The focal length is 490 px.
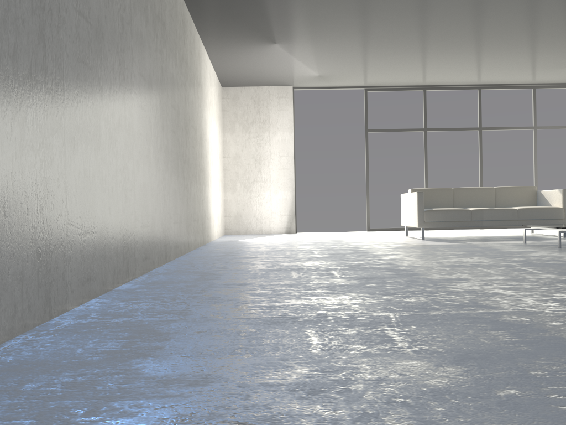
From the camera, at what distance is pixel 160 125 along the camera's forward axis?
147 inches

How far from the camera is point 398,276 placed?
2.85m

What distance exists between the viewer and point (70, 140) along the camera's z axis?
2085 mm

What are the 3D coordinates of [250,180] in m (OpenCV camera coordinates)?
(-0.55, -0.55, 8.30)

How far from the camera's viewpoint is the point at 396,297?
220 cm

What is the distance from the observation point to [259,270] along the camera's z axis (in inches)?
130

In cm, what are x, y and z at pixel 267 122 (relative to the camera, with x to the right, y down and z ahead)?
(-27, -153, 830)

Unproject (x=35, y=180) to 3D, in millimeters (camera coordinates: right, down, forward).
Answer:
(-895, -117, 1770)

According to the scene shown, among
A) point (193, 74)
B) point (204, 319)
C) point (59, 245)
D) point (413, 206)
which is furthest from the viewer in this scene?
point (413, 206)

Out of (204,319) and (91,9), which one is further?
(91,9)

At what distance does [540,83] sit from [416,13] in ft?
14.3

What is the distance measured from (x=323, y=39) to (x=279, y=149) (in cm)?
256

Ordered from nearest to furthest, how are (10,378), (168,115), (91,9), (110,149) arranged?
(10,378)
(91,9)
(110,149)
(168,115)

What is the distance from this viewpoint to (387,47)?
21.0 feet

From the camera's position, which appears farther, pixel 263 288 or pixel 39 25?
pixel 263 288

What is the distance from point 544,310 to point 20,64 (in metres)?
2.10

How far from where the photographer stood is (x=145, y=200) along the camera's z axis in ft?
10.7

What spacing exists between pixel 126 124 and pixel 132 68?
1.32 ft

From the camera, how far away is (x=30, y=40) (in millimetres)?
1757

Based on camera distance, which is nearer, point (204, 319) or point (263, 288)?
point (204, 319)

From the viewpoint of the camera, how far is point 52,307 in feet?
6.20

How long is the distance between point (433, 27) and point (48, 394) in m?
5.77

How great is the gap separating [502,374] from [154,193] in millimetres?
2811
